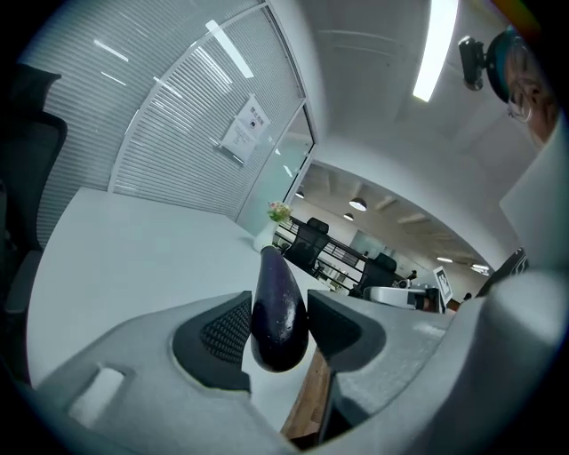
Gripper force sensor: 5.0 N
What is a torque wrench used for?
A torque wrench is used to tighten bolts or nuts to a specific torque.

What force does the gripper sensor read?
The gripper force sensor reads 5.0 N.

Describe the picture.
A gripper holds a dark purple eggplant beside a white table in an office with black chairs, a vase of flowers and a person at the upper right.

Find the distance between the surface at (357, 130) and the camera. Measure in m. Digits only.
2.08

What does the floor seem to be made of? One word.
Wood

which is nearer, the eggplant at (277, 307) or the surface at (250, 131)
eggplant at (277, 307)

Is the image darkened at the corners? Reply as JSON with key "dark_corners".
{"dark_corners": true}

